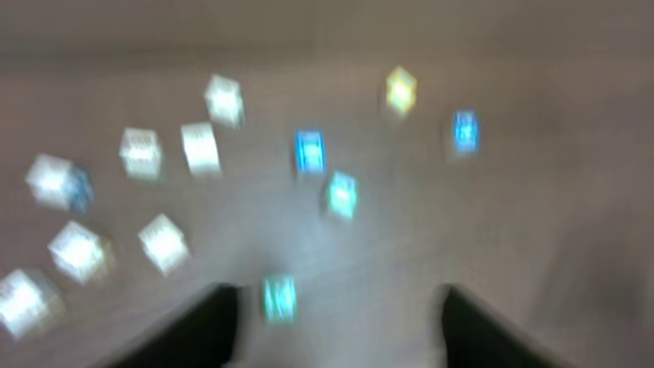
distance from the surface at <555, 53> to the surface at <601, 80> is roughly 79 millimeters
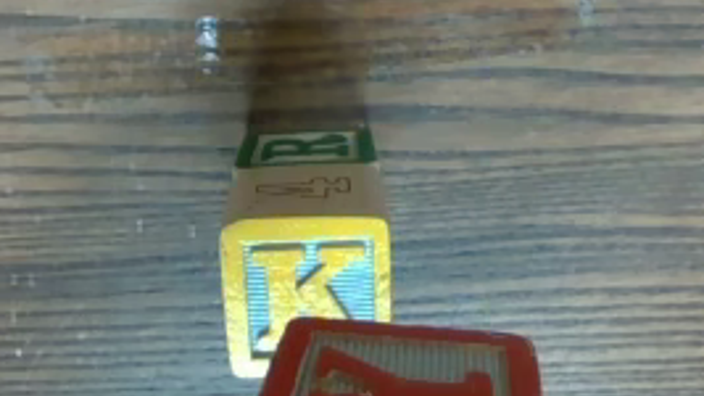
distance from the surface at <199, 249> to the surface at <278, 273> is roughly 71 millimeters
